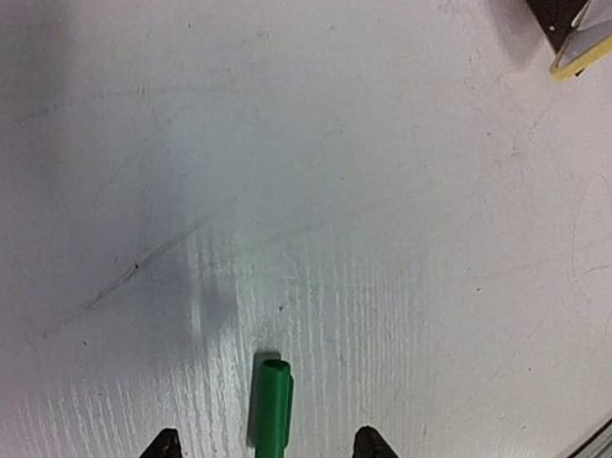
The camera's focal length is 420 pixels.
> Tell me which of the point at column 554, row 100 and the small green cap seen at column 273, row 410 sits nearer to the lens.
small green cap seen at column 273, row 410
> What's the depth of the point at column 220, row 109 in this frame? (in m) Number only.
0.14
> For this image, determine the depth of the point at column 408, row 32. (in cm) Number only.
17
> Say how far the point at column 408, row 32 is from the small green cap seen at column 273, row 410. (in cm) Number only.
17
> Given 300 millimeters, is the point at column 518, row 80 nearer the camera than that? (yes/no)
Yes.
